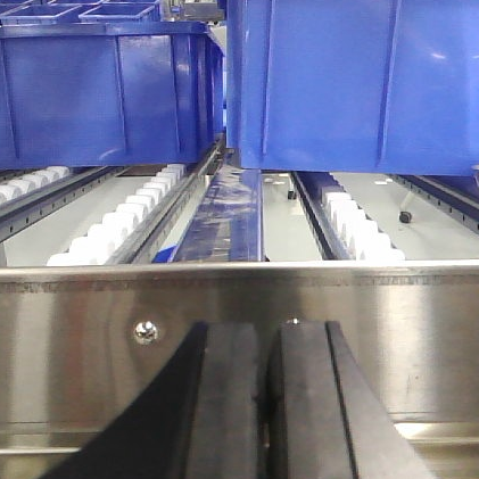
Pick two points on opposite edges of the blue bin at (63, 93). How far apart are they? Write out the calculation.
Real size ≈ 17.3 cm
Opposite edges: (61, 25), (66, 164)
Size in pixels = √((66 - 61)² + (164 - 25)²) = 139 px
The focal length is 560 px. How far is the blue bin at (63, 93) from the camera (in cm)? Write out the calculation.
Depth = focal length · real size / size in pixels = 560 · 17.3 / 139 = 69.7 cm
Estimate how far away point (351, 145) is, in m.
0.486
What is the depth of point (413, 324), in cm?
22.1
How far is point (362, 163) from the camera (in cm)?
48.5
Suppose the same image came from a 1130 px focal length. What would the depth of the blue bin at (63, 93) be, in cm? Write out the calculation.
Depth = focal length · real size / size in pixels = 1130 · 17.3 / 139 = 140.6 cm
